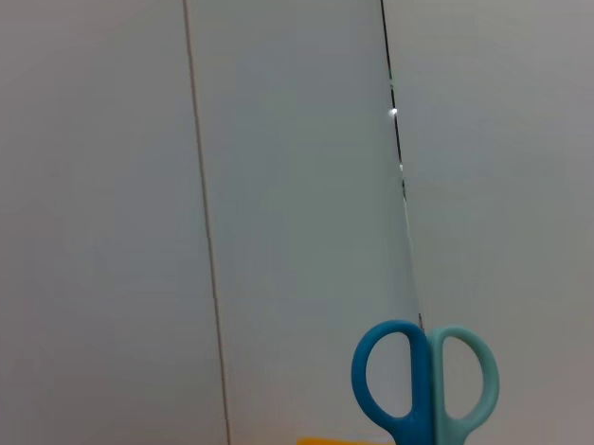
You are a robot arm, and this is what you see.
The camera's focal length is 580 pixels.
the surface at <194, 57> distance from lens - 19.1 in.
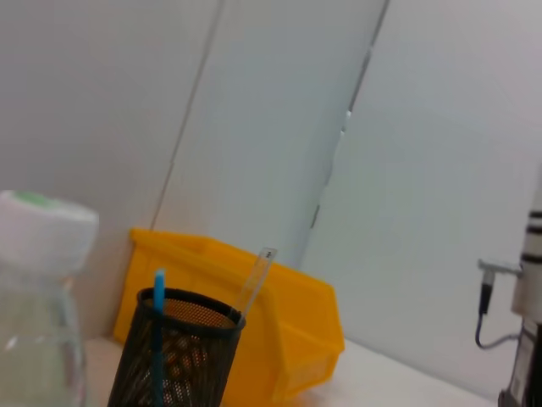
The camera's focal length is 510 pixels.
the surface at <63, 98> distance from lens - 17.0 in.
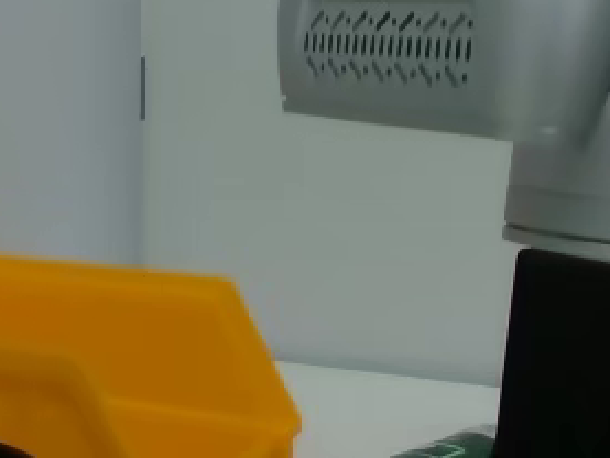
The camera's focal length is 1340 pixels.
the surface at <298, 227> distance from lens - 35.9 in.
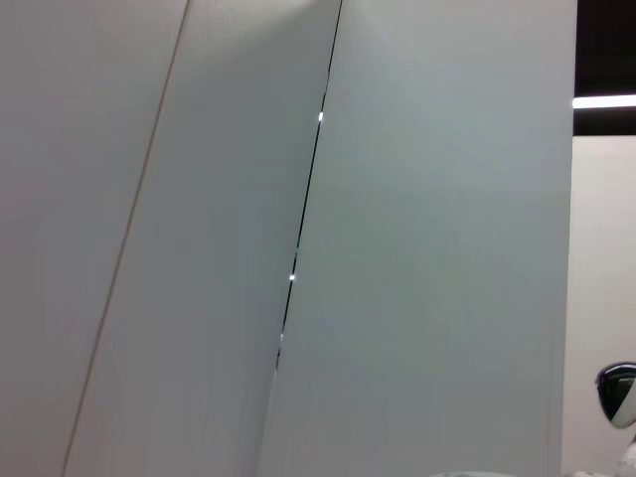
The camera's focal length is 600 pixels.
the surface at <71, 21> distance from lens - 19.5 in.
